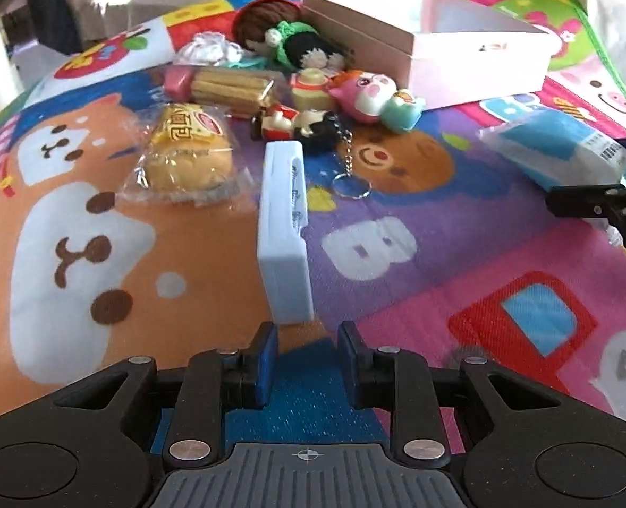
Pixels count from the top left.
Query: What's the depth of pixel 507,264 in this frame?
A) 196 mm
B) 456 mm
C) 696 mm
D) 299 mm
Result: A
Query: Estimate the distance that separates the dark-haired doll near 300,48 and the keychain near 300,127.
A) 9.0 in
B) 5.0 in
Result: B
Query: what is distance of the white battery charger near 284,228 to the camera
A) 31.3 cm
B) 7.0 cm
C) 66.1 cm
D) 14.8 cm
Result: D
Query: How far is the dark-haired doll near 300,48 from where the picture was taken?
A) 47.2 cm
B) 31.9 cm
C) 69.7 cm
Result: B
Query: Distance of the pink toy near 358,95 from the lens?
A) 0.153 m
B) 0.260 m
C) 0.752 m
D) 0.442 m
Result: B
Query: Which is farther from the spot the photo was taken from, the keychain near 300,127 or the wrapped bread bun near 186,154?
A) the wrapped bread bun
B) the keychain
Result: B
